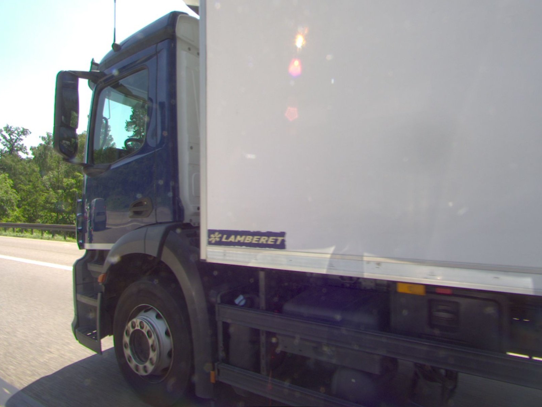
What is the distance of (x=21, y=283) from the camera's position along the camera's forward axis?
7.02 m

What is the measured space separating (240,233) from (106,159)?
5.71 feet

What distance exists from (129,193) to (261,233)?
58.0 inches

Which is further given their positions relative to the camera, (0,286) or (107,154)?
(0,286)

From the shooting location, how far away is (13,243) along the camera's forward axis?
15568 mm

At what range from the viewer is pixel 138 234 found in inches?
108

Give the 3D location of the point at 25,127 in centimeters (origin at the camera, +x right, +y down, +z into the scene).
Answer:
(-5414, -1605, 7527)

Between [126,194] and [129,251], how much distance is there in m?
0.50

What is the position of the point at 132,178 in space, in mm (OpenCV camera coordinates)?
(-1107, -187, 2707)

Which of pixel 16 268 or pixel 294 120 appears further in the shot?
pixel 16 268

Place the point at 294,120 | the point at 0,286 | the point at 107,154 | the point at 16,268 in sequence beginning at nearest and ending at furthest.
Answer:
the point at 294,120 < the point at 107,154 < the point at 0,286 < the point at 16,268

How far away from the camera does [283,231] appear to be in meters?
1.73

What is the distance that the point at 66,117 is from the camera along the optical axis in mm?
2710

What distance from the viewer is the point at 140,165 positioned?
2717 millimetres

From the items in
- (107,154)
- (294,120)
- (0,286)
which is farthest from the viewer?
(0,286)

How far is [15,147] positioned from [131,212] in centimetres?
9156

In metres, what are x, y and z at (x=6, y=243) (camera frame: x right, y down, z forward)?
(-12.02, 1.77, 15.44)

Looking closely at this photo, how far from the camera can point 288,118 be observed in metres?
1.71

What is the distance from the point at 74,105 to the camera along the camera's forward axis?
2.74 metres

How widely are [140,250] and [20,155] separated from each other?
260ft

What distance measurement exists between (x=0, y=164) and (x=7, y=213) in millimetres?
33056

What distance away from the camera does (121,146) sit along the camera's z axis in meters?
3.01
